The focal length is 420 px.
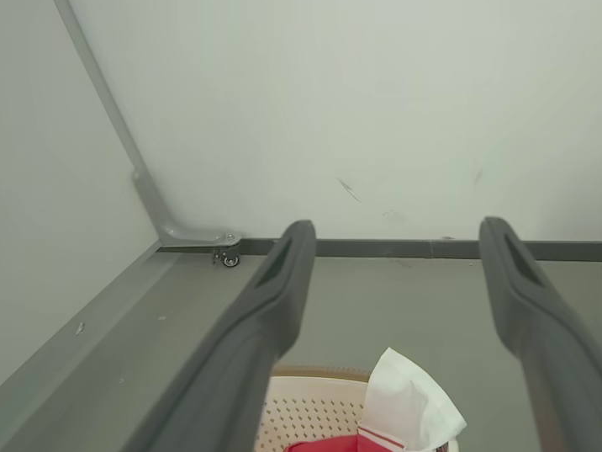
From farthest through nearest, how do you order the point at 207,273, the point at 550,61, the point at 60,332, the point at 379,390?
the point at 207,273 → the point at 60,332 → the point at 550,61 → the point at 379,390

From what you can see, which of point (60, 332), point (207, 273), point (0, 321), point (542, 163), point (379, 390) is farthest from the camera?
point (207, 273)

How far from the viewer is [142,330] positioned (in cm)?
93.4

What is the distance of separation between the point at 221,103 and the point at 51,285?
0.467 m

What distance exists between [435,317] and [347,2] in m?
0.564

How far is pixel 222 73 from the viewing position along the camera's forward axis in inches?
32.57

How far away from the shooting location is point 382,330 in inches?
29.52

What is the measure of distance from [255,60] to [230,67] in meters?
0.056

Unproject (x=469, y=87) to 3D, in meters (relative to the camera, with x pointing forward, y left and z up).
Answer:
(0.649, -0.278, 0.232)

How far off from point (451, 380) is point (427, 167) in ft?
1.247

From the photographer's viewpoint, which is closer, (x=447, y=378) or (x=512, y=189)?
(x=447, y=378)

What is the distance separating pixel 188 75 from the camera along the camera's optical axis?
0.860 meters

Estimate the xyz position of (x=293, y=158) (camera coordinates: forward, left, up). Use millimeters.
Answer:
(872, 14, 140)

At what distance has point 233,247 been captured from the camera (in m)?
1.031

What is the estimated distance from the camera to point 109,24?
868 mm

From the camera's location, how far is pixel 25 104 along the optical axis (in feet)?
2.672

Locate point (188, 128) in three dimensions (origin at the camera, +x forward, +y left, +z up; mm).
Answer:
(935, 236, 210)

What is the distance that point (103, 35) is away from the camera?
88.7cm

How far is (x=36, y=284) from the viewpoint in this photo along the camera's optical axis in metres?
0.829

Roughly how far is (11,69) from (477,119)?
2.681ft

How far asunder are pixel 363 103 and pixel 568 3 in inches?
14.06

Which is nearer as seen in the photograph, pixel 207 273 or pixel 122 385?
pixel 122 385

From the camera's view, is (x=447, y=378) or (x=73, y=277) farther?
(x=73, y=277)
